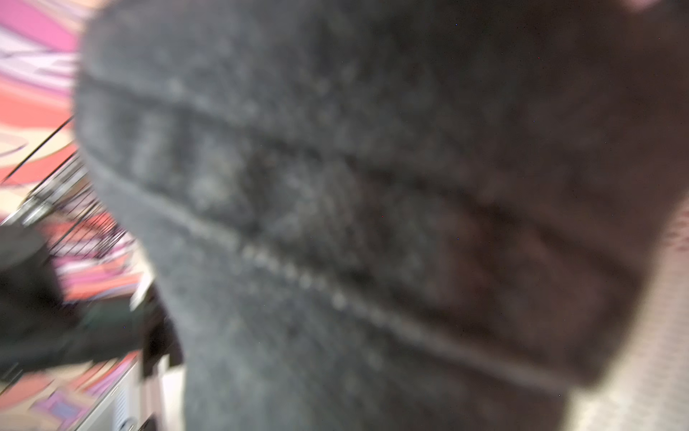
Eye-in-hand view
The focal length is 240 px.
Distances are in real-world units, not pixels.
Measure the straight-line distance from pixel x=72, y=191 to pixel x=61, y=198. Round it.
2 centimetres
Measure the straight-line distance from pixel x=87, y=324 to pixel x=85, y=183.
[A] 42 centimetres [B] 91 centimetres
[A] 42 centimetres
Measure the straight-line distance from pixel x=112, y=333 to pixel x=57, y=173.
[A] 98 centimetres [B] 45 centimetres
[B] 45 centimetres
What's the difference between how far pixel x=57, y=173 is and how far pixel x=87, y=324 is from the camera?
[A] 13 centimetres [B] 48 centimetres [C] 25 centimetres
[C] 25 centimetres
